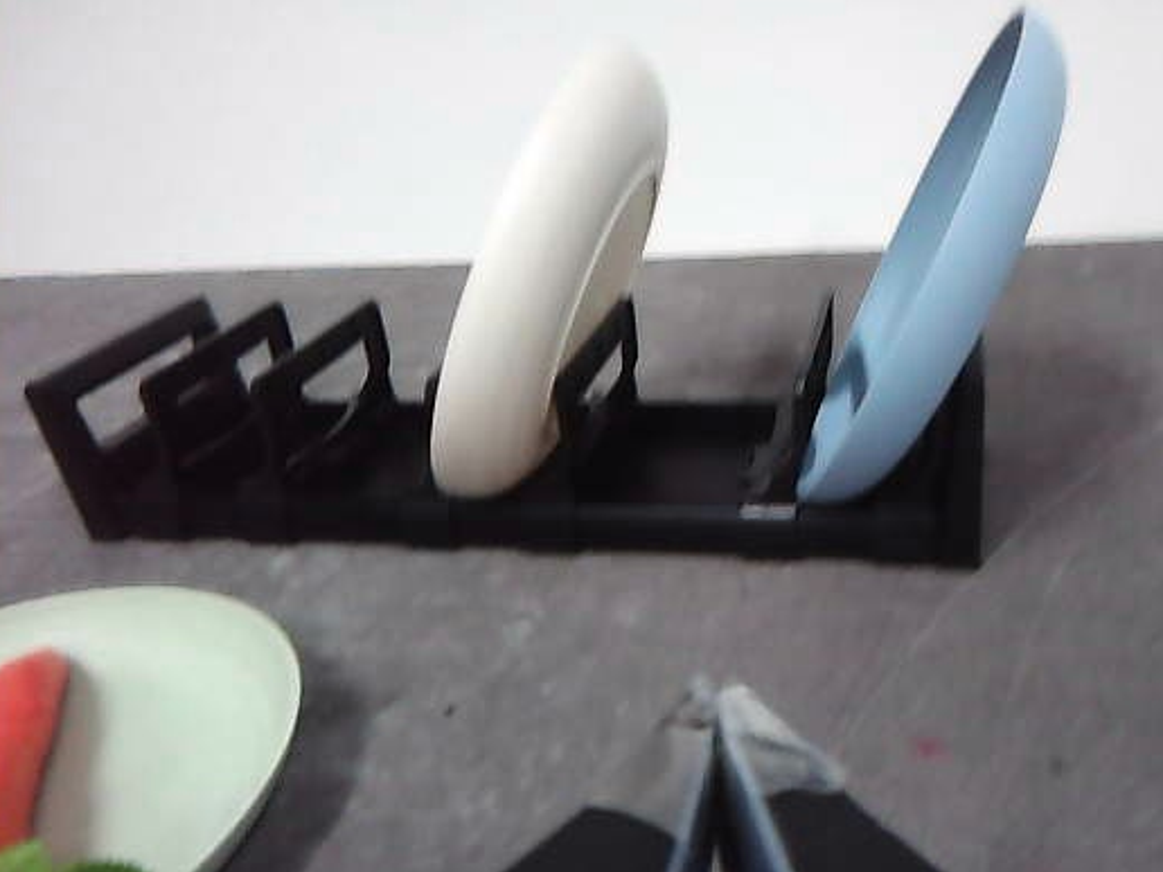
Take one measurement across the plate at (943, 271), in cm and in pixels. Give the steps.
True size: about 16.7 cm
Edges: (832, 501), (1054, 40)
Apparent size = sqrt((1054 - 832)^2 + (501 - 40)^2) = 512 px
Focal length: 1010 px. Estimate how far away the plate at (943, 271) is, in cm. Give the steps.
Depth = focal length * true size / apparent size = 1010 * 16.7 / 512 = 32.9 cm
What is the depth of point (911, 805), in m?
0.292
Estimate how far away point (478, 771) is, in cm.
31.9
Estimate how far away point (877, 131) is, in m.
0.716
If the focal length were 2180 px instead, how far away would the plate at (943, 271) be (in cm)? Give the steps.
Depth = focal length * true size / apparent size = 2180 * 16.7 / 512 = 71.1 cm
